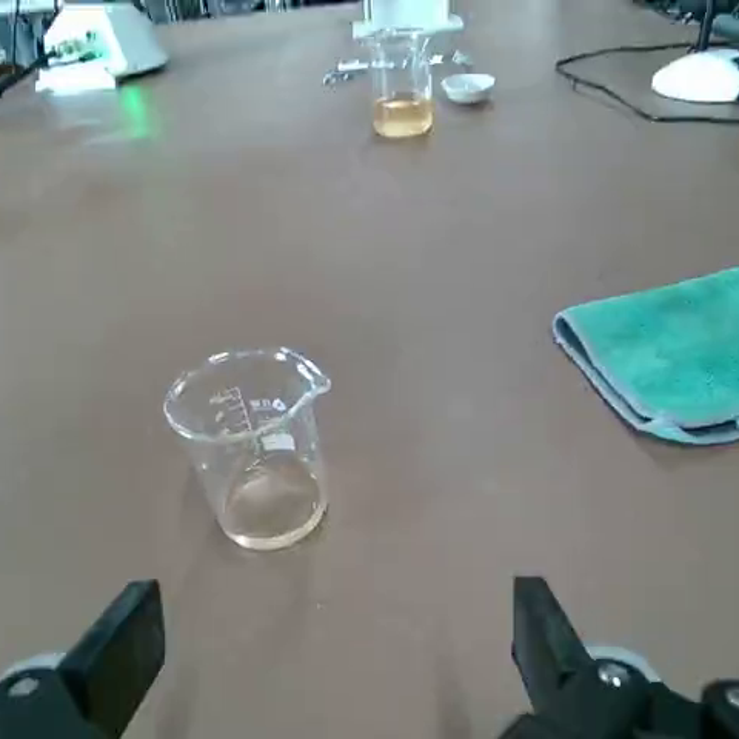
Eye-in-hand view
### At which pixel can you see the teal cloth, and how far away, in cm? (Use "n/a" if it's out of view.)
(719, 351), 31.8 cm

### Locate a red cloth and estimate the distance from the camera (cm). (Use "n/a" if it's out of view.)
n/a

